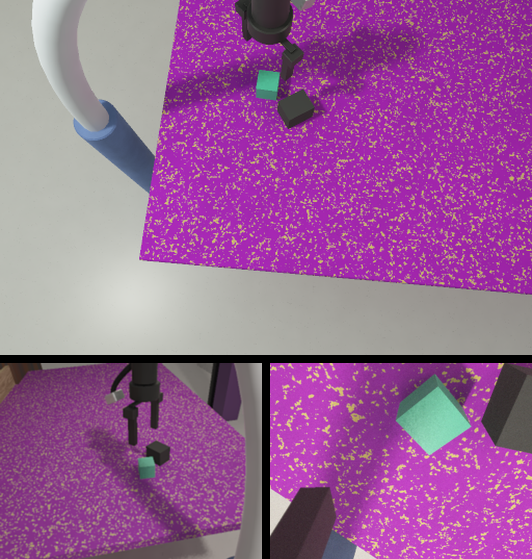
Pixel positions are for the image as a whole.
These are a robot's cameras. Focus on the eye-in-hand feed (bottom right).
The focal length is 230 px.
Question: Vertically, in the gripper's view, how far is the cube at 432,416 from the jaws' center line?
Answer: up by 5 mm

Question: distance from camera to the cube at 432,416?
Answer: 177 mm

